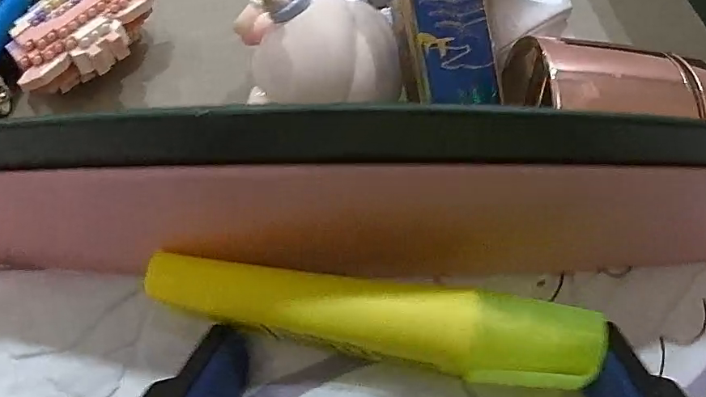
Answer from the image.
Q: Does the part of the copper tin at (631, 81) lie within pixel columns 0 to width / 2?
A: no
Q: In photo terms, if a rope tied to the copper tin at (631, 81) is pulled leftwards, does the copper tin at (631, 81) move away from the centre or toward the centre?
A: toward the centre
